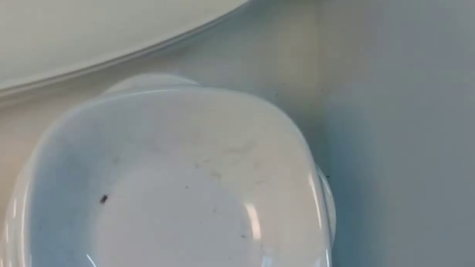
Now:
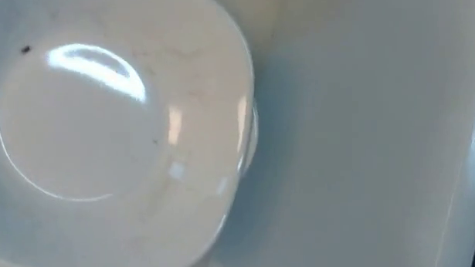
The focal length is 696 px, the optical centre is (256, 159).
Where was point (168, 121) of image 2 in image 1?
[247, 214]
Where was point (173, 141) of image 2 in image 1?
[257, 232]
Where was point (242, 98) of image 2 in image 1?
[307, 172]
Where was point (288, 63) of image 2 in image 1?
[345, 112]
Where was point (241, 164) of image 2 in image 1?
[328, 231]
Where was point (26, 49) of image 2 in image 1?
[104, 198]
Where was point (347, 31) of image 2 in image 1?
[387, 65]
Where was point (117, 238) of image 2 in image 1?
out of view
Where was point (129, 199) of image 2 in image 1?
out of view
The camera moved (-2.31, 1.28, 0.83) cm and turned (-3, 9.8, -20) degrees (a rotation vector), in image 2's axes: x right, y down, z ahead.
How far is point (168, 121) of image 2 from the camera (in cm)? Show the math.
Same point in image 1: (247, 214)
Lens distortion: small
With the camera's turn undone = (247, 214) rotated by (3, -9.8, 20) degrees = (117, 151)
Parallax in x = 117 − 168 = -51 px
Pixels from centre = 117 − 256 = -139 px
Depth = (focal length × move right − pixels from centre × move ahead) ÷ parallax = (696 × (-2.31) − (-139) × 0.83) ÷ (-51) = (-1607.76 − (-115.37)) ÷ (-51) = -1492.39 ÷ (-51) = 29.3 cm
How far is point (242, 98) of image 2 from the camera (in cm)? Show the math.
Same point in image 1: (307, 172)
Lens distortion: small
With the camera's turn undone = (307, 172) rotated by (3, -9.8, 20) degrees = (189, 132)
Parallax in x = 189 − 242 = -53 px
Pixels from centre = 189 − 256 = -67 px
Depth = (focal length × move right − pixels from centre × move ahead) ÷ parallax = (696 × (-2.31) − (-67) × 0.83) ÷ (-53) = (-1607.76 − (-55.61)) ÷ (-53) = -1552.15 ÷ (-53) = 29.3 cm
